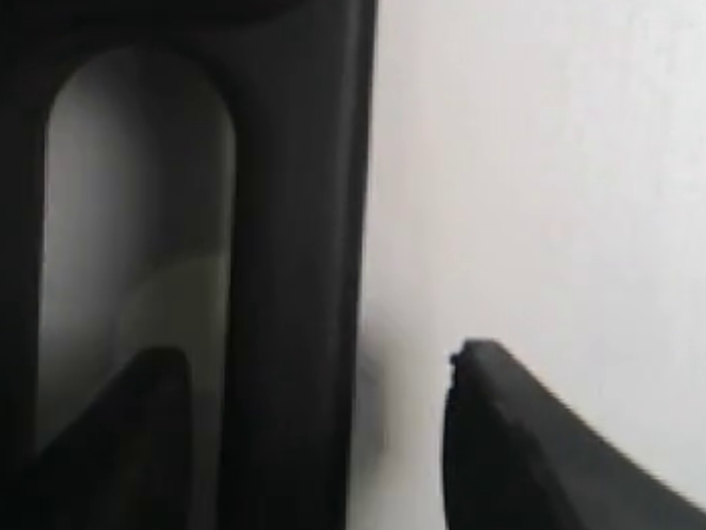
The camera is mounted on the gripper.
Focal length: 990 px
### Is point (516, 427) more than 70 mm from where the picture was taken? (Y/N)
Y

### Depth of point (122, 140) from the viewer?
130 mm

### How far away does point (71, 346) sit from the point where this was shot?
134 mm

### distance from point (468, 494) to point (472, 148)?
46 mm

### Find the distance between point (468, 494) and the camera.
112 mm

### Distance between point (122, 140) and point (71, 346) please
29 mm

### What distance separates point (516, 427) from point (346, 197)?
27 mm

